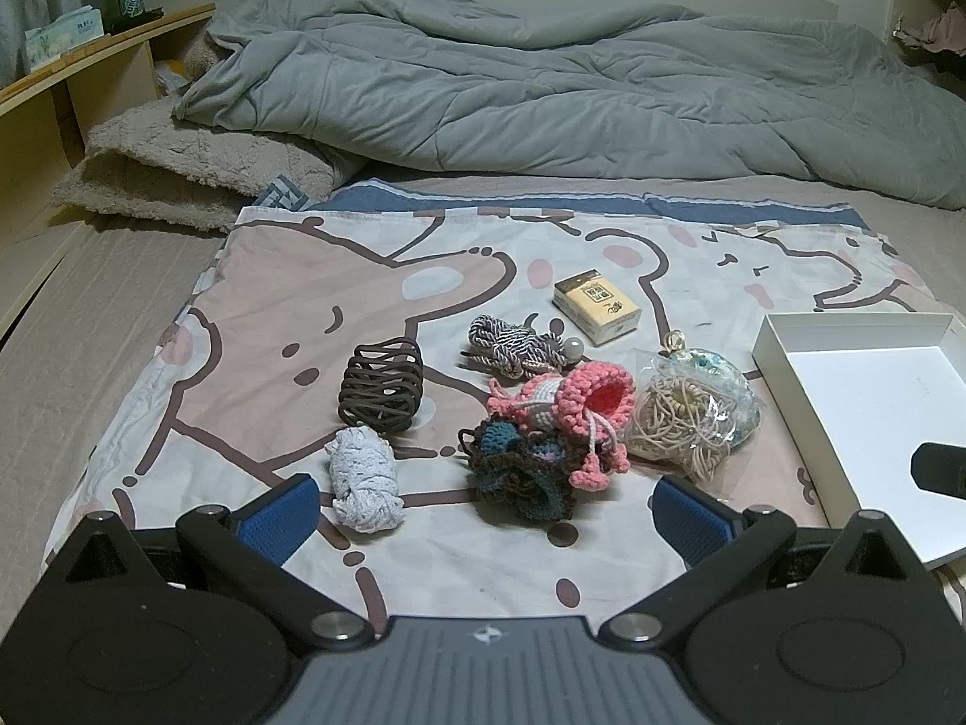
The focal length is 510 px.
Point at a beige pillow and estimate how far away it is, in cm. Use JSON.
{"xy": [184, 172], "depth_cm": 58.6}
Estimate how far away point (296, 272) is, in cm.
53.7
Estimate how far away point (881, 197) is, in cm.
75.4
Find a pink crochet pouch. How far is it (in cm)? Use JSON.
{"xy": [579, 402], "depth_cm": 30.4}
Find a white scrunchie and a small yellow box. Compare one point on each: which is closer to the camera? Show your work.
White scrunchie: pixel (364, 480), depth: about 32.1 cm
Small yellow box: pixel (597, 306), depth: about 46.0 cm
Compare the depths: 32.1 < 46.0
Closer: white scrunchie
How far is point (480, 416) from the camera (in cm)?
40.6
